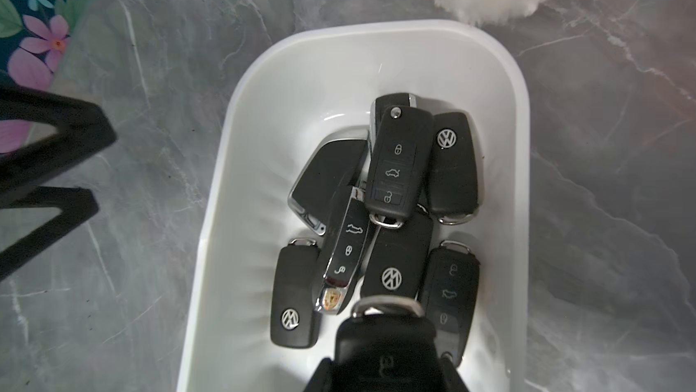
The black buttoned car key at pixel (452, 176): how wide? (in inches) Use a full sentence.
The black buttoned car key at pixel (452, 176) is approximately 1.2 in in width.
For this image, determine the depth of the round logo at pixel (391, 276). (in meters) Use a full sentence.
The camera sees the round logo at pixel (391, 276) at a depth of 0.168 m.
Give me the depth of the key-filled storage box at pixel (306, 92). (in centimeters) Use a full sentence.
In camera coordinates, the key-filled storage box at pixel (306, 92) has a depth of 19.4 cm.
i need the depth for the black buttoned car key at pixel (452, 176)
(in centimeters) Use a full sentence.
The range from the camera to the black buttoned car key at pixel (452, 176) is 17.6 cm.
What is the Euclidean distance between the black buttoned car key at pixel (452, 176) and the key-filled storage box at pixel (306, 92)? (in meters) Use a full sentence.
In the real scene, the black buttoned car key at pixel (452, 176) and the key-filled storage box at pixel (306, 92) are separated by 0.114 m, point to point.
